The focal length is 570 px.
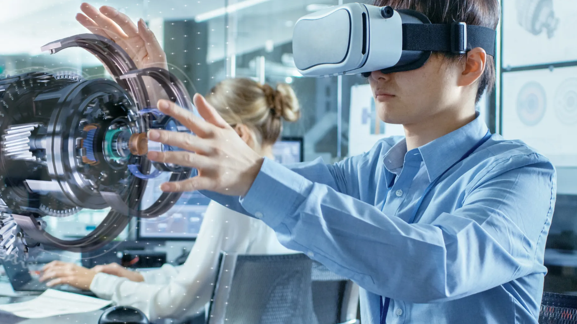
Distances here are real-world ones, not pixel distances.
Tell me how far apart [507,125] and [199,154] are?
191cm

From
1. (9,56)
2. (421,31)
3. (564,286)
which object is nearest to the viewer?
(421,31)

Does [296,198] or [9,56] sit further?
[9,56]

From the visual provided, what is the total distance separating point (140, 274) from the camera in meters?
0.99

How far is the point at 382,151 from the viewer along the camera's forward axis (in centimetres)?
100

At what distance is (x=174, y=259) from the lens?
1.02 metres

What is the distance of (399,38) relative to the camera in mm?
672

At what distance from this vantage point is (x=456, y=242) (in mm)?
579

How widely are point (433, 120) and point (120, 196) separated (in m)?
0.46

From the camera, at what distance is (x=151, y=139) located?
0.55 m

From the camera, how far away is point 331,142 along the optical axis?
3.21 metres

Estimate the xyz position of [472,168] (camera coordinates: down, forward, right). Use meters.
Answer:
(0.01, 0.78, 0.25)

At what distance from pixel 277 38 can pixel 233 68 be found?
120 cm

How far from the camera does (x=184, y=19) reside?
0.93 m

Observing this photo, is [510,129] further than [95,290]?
Yes

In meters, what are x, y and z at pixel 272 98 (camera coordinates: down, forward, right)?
(-0.16, 1.46, -0.04)

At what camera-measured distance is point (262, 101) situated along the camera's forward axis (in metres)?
1.44

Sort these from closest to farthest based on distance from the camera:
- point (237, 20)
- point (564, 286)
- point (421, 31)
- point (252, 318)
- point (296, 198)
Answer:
point (296, 198) < point (421, 31) < point (252, 318) < point (564, 286) < point (237, 20)

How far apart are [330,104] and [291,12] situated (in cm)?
61

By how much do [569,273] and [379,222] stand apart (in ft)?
5.86

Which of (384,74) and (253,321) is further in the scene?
(253,321)

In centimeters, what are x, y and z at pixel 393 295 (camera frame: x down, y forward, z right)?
(14, 59, 11)

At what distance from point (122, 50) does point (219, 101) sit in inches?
17.2
